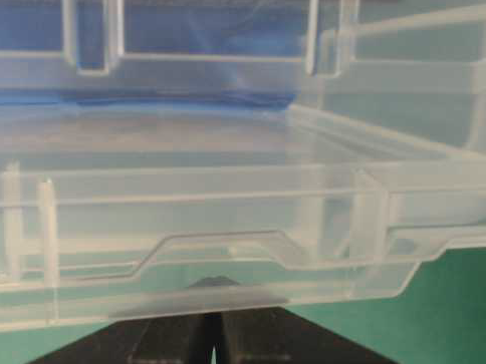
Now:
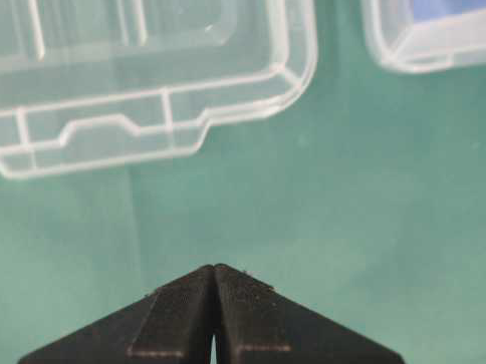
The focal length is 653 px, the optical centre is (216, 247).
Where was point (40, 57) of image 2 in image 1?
out of view
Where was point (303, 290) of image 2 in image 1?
out of view
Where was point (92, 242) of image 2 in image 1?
out of view
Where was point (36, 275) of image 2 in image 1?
out of view
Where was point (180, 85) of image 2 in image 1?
out of view
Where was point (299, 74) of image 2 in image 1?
out of view
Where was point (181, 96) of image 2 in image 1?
out of view
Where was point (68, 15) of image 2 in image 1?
out of view
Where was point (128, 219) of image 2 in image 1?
out of view
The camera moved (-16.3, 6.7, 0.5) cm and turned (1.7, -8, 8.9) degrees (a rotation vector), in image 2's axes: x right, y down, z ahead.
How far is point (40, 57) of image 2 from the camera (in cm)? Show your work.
In image 1: out of view, so can't triangulate
Estimated depth ~ 28.5 cm
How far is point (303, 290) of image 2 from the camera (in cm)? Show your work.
In image 1: out of view, so can't triangulate
Estimated depth ~ 32.0 cm
